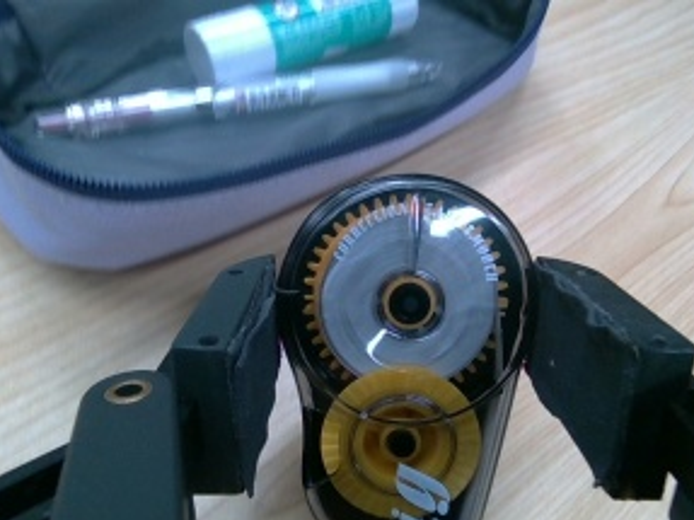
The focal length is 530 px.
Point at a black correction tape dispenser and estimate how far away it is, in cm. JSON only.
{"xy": [405, 274], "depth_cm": 9.0}
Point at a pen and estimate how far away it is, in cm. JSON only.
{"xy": [105, 114], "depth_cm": 18.3}
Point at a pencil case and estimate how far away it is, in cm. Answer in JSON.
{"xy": [112, 201], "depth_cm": 12.3}
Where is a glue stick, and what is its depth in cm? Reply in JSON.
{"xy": [255, 42], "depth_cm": 18.8}
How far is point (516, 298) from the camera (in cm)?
8.9
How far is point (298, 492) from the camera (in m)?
0.132
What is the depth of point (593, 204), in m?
0.201
